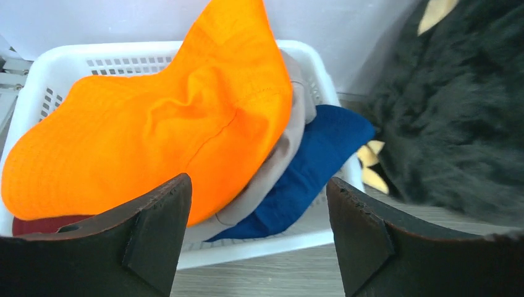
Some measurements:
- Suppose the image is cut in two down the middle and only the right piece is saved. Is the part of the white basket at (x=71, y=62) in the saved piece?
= no
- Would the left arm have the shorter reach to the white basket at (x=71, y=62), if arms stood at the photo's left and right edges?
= yes
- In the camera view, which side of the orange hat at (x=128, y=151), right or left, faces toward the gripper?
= right
